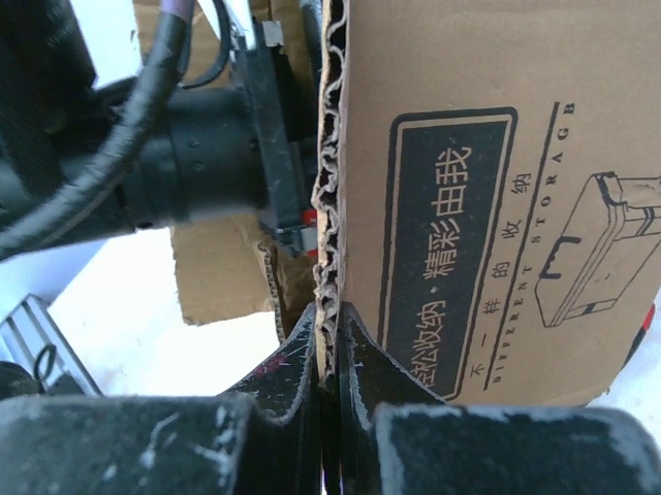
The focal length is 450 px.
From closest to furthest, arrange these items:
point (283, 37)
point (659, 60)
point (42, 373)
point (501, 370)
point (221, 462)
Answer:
point (221, 462) < point (659, 60) < point (283, 37) < point (501, 370) < point (42, 373)

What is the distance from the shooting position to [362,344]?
10.3 centimetres

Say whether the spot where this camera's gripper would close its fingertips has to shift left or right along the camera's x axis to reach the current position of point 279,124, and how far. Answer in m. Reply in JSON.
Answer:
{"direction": "left", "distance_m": 0.021}

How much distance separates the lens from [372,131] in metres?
0.14

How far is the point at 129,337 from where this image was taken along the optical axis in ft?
1.78

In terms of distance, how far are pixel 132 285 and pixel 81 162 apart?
1.530ft

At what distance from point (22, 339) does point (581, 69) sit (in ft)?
2.42

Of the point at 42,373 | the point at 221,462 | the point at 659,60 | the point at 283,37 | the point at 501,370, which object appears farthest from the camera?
the point at 42,373

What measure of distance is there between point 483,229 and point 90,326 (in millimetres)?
573

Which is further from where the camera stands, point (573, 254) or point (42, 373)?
point (42, 373)

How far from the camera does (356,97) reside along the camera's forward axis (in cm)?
13.5

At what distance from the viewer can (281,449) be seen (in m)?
0.05

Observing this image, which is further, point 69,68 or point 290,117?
point 290,117

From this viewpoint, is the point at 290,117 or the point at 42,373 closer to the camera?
the point at 290,117

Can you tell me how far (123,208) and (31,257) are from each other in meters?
0.62

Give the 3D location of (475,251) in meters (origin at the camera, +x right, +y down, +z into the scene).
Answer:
(0.055, 0.001, 0.168)

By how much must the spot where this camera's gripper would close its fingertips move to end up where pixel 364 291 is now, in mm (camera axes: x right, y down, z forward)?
(10, -6, 7)

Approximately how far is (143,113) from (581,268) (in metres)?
0.18

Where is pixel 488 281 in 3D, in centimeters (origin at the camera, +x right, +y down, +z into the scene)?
(6.3, 1.3, 17.7)

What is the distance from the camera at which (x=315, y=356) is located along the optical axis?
9.9cm

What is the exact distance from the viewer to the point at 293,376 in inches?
3.35

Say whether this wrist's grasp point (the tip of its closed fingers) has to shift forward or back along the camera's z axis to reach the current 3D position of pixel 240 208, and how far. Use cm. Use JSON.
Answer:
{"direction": "forward", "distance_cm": 4.7}

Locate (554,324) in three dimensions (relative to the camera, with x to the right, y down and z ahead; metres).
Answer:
(0.102, 0.035, 0.199)

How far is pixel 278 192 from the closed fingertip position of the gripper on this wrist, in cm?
5.5

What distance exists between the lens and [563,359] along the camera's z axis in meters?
0.21

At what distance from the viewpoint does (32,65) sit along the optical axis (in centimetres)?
13.7
